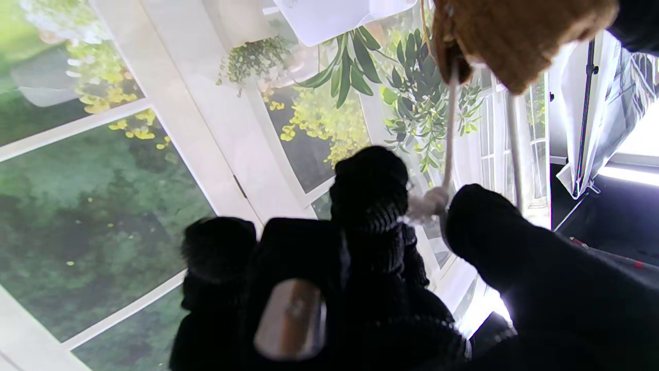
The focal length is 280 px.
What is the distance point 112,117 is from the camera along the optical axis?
316mm

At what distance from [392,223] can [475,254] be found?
0.91 inches

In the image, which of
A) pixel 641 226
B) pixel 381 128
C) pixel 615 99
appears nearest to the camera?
pixel 381 128

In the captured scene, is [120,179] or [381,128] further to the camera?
[381,128]

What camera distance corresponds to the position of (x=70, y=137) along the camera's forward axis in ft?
0.978

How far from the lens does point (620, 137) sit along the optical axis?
143.0cm

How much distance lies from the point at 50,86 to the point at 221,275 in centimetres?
36.5

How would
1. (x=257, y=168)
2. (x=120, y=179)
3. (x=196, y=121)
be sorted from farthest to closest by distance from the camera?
(x=257, y=168)
(x=196, y=121)
(x=120, y=179)

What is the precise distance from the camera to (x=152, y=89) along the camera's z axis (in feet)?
1.093

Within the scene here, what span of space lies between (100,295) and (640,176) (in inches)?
166.14

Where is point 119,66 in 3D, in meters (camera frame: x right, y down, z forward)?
(-0.244, -0.131, 0.312)

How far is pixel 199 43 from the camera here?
35.2 centimetres

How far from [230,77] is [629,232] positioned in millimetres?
4298

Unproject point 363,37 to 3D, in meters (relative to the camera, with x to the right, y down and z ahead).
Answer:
(0.048, -0.255, 0.493)

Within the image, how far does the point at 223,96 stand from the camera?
37.9cm

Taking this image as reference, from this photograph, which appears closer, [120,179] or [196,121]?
[120,179]

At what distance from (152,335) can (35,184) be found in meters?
0.227

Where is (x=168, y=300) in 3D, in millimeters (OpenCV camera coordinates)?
(-225, 157, 373)

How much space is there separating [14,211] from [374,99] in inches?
20.45

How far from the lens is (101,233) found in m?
0.324

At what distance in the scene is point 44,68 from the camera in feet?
0.921

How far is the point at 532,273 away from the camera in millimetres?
61
